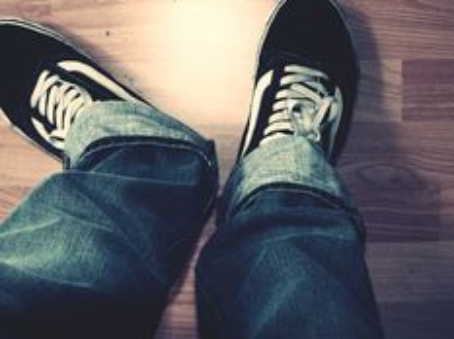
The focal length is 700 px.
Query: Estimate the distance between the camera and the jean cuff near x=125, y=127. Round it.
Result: About 78 cm.
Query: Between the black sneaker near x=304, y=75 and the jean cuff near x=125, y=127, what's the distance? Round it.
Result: About 25 cm.
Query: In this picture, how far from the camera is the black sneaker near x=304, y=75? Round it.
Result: About 89 cm.
